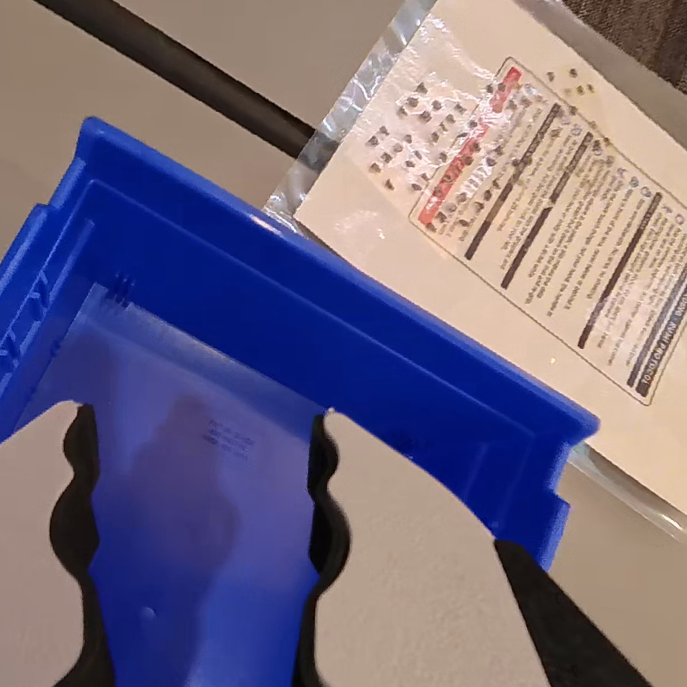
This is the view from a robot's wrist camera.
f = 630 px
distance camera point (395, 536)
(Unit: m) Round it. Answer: Its depth is about 0.09 metres.
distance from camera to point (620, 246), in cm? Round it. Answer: It's roughly 44 centimetres from the lens.
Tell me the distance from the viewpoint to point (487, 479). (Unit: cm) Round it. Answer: Around 28 centimetres.
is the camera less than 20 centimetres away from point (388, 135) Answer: No
